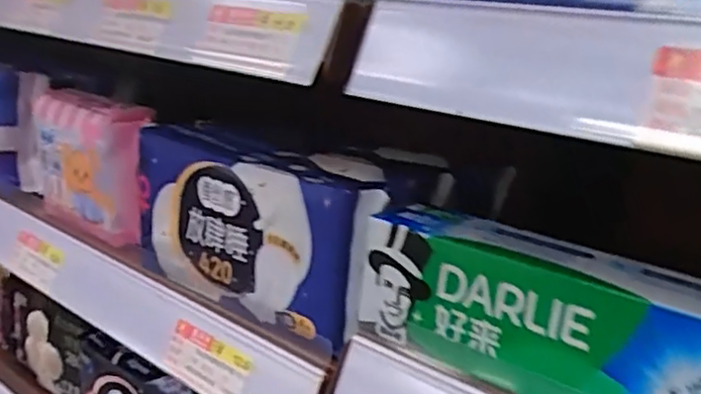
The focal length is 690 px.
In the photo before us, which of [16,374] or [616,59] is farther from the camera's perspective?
[16,374]

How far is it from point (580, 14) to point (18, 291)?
0.579 m

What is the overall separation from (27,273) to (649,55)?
46.4 cm

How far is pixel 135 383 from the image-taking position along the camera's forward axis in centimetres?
48.9

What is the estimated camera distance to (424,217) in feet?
1.097

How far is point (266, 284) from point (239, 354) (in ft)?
0.138

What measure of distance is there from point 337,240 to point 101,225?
0.220 meters

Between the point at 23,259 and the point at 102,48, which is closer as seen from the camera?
the point at 102,48

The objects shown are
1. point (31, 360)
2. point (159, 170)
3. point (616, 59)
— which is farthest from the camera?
point (31, 360)

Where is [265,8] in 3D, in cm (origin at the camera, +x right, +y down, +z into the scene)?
(-4.2, -9.3, 33.7)

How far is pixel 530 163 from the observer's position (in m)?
0.413

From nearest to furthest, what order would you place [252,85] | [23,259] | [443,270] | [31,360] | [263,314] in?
[443,270]
[252,85]
[263,314]
[23,259]
[31,360]

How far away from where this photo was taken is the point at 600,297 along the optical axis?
0.849 feet

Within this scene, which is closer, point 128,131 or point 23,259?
point 128,131

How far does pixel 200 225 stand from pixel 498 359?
197mm

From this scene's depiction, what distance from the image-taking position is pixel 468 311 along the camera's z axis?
295 mm

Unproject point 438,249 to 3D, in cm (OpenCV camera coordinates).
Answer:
(3.9, 2.3, 30.3)

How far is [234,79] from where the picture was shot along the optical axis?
34.0cm

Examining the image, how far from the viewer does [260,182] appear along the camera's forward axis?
1.206 ft

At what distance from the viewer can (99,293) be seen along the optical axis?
18.11 inches

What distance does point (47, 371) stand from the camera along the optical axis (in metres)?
0.619

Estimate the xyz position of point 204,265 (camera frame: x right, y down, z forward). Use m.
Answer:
(-0.088, 0.041, 0.411)

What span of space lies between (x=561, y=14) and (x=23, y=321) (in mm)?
578
